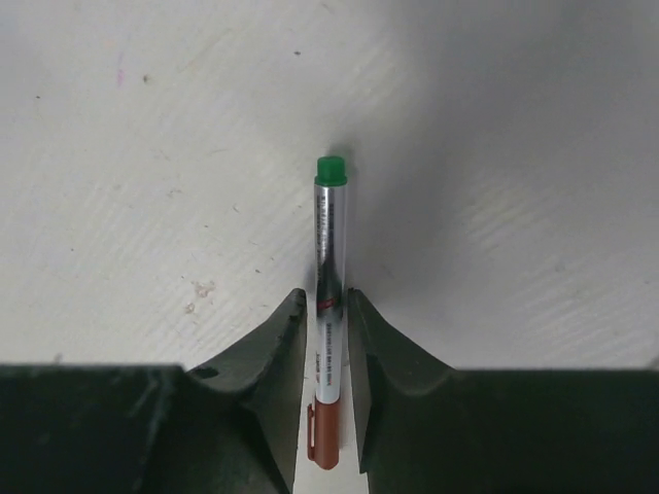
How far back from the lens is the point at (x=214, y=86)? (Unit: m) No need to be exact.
The camera is separated from the point at (x=214, y=86) by 0.13 m.
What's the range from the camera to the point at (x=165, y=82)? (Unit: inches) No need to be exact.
The point at (x=165, y=82) lies at roughly 5 in from the camera.
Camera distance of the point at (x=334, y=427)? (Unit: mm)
The depth of the point at (x=334, y=427) is 174 mm.
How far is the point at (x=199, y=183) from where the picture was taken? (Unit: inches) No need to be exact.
The distance between the lens and the point at (x=199, y=183) is 6 in.
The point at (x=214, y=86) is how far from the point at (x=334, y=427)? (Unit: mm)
The straight-line distance between the point at (x=334, y=427) and the point at (x=214, y=86) is 143 mm.
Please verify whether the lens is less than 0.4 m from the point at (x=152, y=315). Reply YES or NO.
YES.
